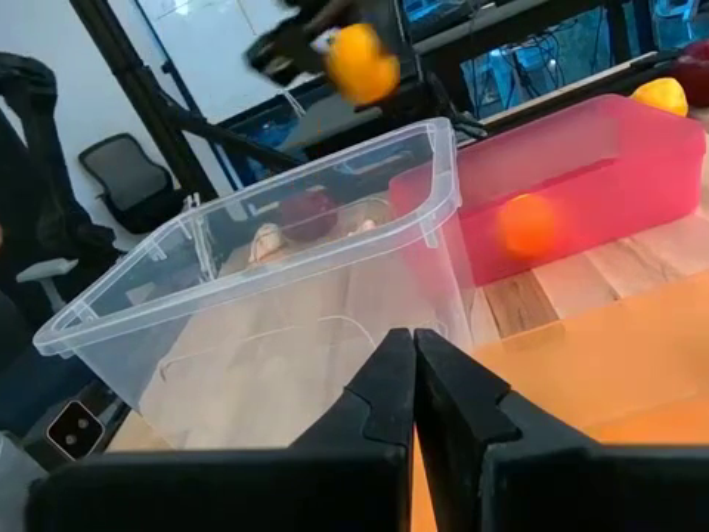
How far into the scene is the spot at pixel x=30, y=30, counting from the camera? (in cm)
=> 277.0 cm.
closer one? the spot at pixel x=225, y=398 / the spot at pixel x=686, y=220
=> The spot at pixel x=225, y=398.
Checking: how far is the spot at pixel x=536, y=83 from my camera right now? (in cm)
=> 329.0 cm.
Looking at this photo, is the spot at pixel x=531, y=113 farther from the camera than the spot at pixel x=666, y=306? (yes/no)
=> Yes.
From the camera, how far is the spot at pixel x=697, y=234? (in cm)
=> 34.8 cm.
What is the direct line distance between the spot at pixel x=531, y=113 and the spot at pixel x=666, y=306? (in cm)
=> 57.4 cm.
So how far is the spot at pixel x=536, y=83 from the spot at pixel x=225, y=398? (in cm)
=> 356.0 cm.
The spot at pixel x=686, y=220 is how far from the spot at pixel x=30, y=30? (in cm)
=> 343.8 cm.
